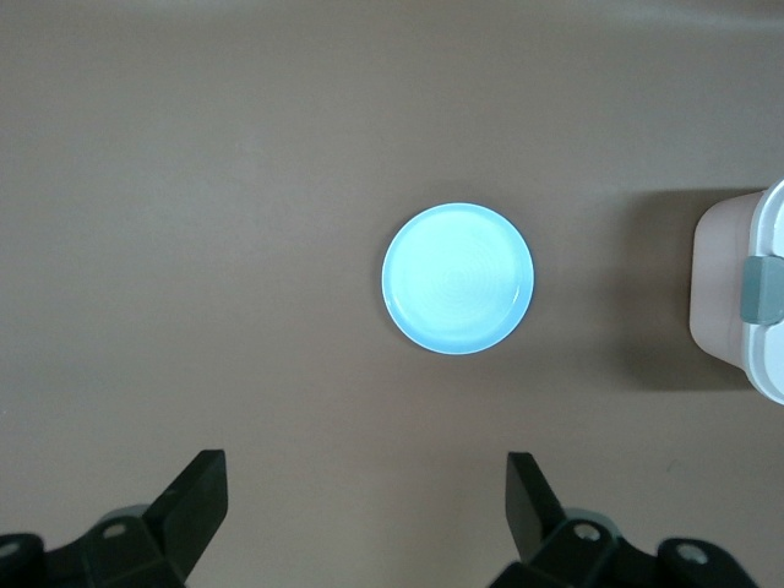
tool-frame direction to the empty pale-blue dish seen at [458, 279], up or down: up
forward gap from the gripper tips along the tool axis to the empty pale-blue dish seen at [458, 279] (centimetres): 43.6
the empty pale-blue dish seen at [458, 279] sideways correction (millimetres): right: 88
